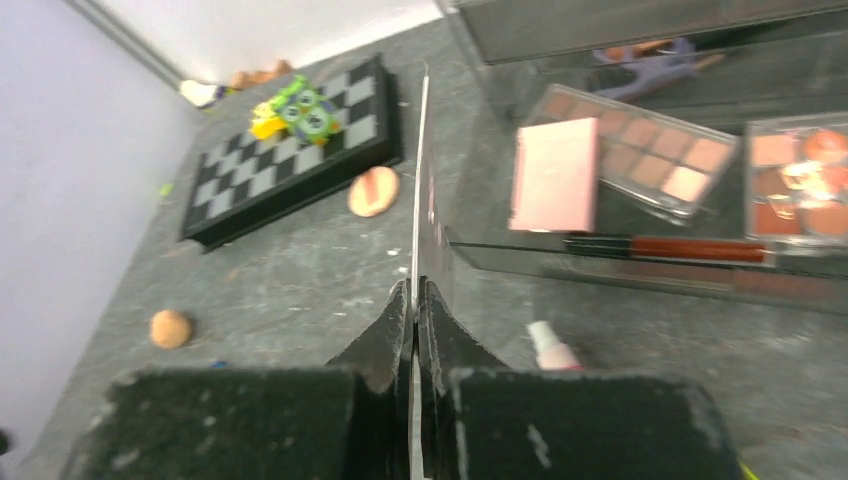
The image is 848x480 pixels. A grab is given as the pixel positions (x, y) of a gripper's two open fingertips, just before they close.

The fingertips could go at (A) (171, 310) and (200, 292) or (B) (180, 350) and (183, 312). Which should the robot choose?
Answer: B

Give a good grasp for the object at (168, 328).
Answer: [[176, 362], [184, 303]]

